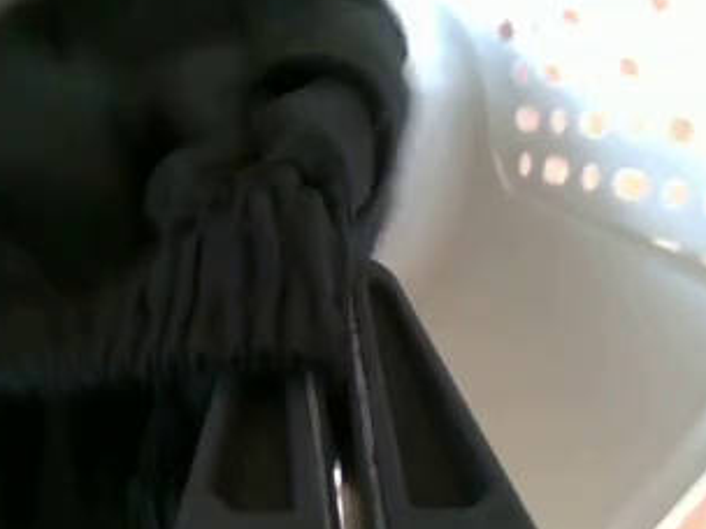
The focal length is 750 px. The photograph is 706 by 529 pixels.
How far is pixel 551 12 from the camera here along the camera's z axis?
1.501ft

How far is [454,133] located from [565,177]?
8.3cm

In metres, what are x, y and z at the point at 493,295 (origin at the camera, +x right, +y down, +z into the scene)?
(0.088, 0.021, 0.498)

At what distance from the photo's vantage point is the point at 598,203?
1.556ft

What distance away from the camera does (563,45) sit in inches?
18.13

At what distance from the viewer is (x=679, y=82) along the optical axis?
0.409 m

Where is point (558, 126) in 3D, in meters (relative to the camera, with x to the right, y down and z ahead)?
(0.124, -0.084, 0.487)

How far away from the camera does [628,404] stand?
0.399 meters

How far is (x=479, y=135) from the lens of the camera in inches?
21.05

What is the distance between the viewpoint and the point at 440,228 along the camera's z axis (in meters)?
0.544

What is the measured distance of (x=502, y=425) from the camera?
0.434 m

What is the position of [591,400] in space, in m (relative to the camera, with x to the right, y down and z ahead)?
(0.124, 0.072, 0.413)

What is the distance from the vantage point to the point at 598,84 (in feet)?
1.486
